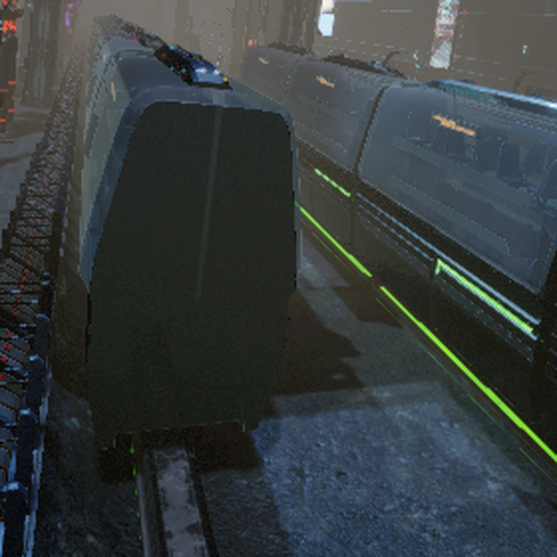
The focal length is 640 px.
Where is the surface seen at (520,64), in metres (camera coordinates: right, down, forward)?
(15.13, -13.27, 36.46)

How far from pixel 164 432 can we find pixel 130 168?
428cm

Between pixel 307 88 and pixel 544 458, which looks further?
pixel 307 88

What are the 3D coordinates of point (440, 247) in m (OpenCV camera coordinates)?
(3.43, -0.67, 13.18)

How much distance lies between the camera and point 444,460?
11727mm

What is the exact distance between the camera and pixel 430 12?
151ft

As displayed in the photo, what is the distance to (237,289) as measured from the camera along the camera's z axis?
9.52 m

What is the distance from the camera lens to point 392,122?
16.6 m

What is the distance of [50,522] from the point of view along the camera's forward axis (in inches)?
352

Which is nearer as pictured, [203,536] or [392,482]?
[203,536]

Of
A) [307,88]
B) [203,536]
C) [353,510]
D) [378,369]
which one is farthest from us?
[307,88]

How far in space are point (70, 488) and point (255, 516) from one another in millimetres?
2557

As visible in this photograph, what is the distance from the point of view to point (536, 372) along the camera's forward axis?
1064 centimetres

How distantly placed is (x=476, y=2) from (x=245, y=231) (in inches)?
1512

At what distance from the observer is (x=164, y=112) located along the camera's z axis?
27.1 feet

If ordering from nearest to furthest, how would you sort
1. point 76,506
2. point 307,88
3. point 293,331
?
point 76,506, point 293,331, point 307,88

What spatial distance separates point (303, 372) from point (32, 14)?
27.7 m

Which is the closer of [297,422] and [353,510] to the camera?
[353,510]

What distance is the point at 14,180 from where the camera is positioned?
21294 mm

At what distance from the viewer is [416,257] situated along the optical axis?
14.2m

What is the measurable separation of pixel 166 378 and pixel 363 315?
8.13 m

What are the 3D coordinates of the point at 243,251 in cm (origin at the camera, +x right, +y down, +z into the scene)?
(-44, -44, 931)

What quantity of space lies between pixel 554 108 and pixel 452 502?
6988 mm
